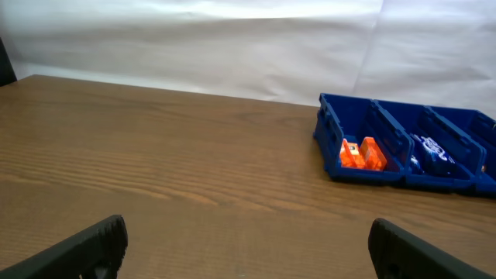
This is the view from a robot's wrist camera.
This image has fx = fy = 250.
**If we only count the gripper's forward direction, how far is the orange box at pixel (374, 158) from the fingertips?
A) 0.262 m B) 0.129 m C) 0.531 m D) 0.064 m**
A

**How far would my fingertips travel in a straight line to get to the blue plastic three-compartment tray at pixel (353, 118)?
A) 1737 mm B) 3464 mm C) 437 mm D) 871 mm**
C

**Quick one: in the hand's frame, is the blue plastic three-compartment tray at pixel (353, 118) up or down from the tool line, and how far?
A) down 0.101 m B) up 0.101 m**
A

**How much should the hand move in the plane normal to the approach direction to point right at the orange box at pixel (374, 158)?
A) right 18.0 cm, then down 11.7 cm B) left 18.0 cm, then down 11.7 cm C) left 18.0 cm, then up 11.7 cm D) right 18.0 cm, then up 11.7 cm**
A

